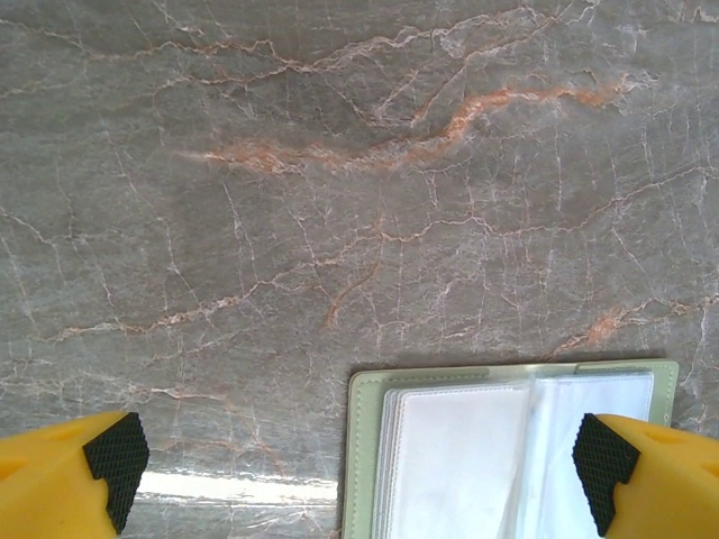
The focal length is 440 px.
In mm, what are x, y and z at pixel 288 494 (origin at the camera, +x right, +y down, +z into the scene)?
(-25, 85, 166)

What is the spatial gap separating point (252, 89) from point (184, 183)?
1.48 inches

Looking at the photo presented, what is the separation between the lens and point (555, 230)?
0.182 metres

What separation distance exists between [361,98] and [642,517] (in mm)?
137

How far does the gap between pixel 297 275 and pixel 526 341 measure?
0.102 m

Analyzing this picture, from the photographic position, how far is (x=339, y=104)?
0.151 m

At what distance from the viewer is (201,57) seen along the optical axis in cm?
13.8

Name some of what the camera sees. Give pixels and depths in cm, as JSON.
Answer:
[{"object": "holder", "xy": [511, 449], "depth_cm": 17.7}]

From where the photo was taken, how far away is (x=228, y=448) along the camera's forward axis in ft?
0.516

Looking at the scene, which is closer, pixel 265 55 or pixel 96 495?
pixel 96 495

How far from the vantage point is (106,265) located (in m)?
0.138

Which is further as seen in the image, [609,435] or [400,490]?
[400,490]

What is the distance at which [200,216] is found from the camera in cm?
14.4

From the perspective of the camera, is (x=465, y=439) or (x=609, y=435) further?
(x=465, y=439)

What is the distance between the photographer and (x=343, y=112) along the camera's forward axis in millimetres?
152

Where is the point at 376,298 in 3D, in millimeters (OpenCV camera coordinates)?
(8, 10, 165)

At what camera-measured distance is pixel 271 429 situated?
161 mm

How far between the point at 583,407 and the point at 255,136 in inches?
6.73
